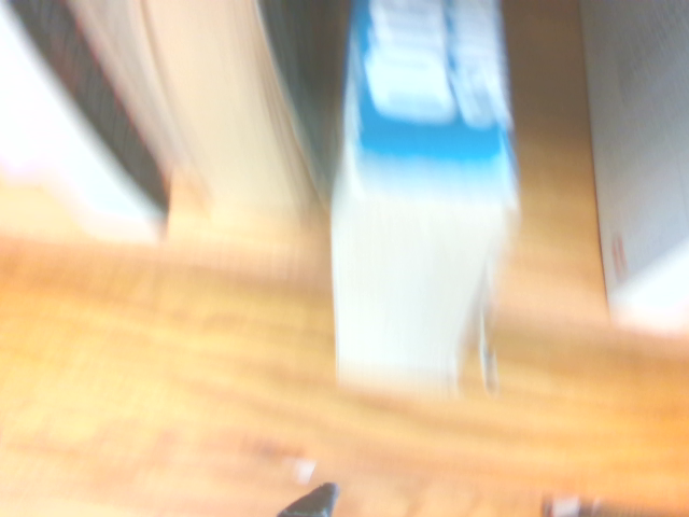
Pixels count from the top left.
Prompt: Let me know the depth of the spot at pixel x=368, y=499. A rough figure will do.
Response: about 52 centimetres

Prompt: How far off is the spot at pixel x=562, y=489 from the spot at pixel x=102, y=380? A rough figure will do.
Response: about 39 centimetres

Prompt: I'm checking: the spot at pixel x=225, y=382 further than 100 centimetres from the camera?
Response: no

